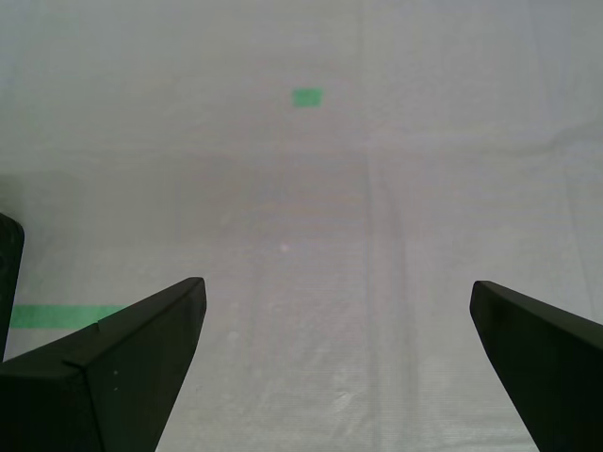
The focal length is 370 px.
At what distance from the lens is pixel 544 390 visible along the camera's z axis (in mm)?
79

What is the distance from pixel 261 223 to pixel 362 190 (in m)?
0.092

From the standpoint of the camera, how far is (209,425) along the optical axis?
0.269 metres

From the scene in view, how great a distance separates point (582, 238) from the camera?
296 millimetres

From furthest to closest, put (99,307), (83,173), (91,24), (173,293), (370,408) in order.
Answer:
(91,24) > (83,173) > (99,307) > (370,408) > (173,293)

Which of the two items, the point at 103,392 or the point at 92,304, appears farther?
the point at 92,304

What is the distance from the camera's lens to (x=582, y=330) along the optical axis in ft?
0.239

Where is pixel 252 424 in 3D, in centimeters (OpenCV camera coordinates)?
(-4.1, 14.5, 26.8)

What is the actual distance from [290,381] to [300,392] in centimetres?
1.0

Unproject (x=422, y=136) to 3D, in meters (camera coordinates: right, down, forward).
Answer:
(0.104, -0.084, 0.330)

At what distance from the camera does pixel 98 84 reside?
0.366 m

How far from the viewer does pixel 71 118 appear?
35.5cm

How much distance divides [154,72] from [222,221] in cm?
18.1

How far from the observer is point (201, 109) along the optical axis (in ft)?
1.151

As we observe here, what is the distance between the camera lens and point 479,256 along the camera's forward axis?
296 mm

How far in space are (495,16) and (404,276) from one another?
0.287m

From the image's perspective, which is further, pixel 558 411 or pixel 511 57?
pixel 511 57

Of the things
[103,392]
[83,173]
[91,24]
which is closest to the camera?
[103,392]

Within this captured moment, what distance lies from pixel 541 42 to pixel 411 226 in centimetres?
23.6

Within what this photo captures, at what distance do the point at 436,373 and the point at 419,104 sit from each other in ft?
0.770

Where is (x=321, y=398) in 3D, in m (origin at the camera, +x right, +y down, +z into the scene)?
(0.011, 0.127, 0.271)

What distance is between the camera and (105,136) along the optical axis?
34.7 centimetres
